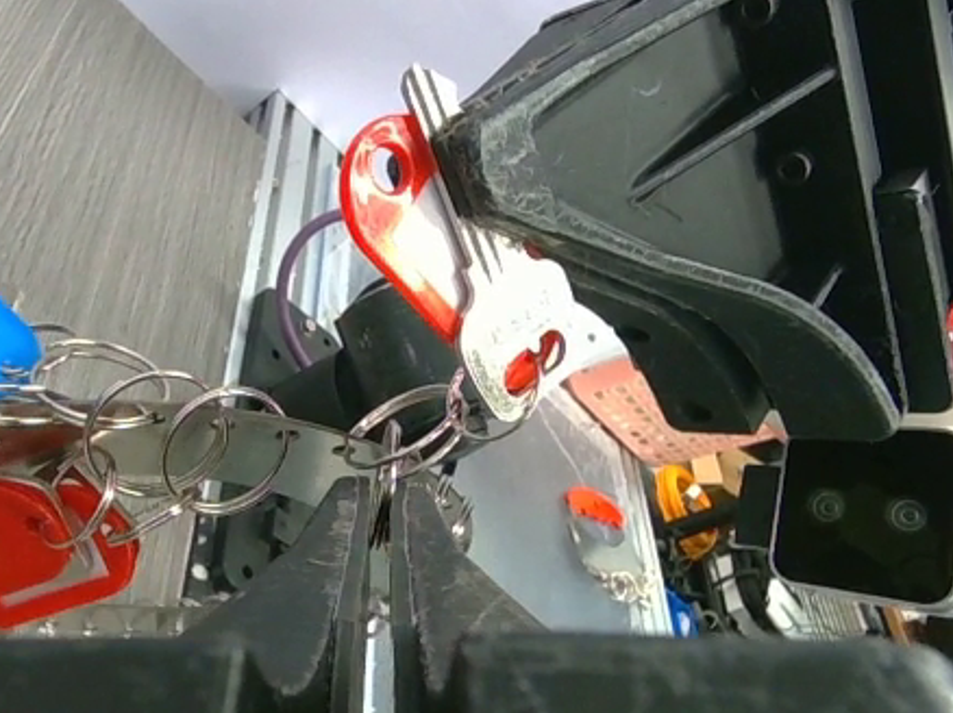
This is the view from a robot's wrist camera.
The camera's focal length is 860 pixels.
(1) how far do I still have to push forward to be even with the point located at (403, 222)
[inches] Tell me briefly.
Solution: 0.4 in along the approach axis.
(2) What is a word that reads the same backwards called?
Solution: It is called a palindrome.
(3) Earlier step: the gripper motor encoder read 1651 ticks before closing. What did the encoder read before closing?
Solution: 1651 ticks
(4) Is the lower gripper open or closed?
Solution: Closed on a metal ring
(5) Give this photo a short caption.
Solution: Robot grippers handling keys and key rings
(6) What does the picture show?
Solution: Black robot grippers hold a silver key with a red tag, with metal rings and more red tags nearby.
